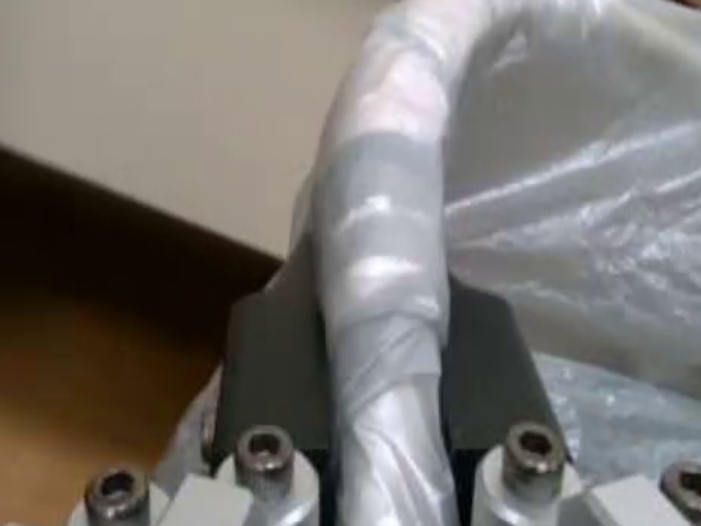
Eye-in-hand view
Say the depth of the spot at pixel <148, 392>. 56.0 centimetres
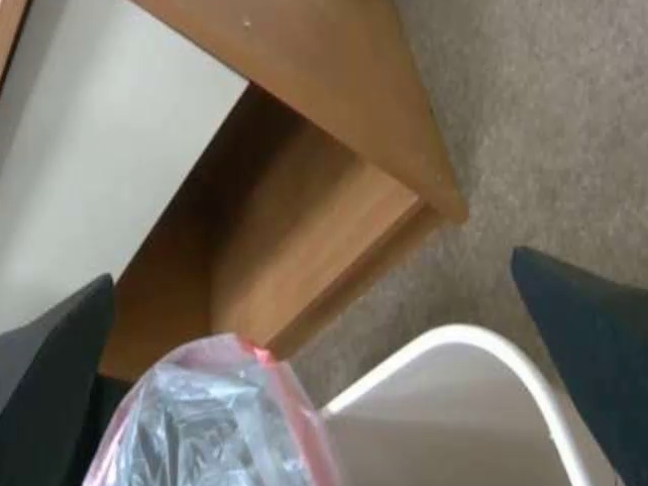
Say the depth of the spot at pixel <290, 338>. 64.2 centimetres
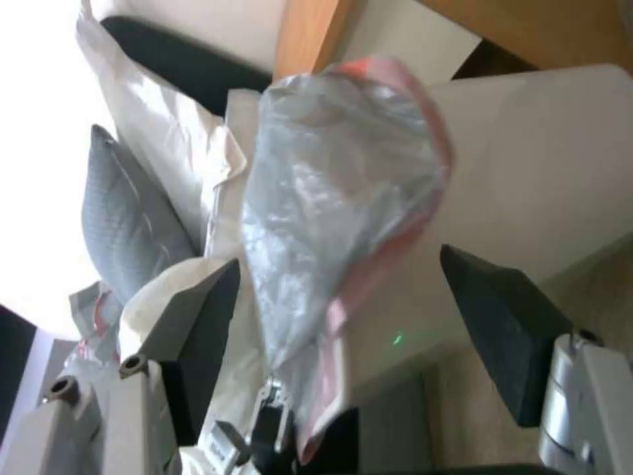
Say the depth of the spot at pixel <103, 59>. 70.1 centimetres
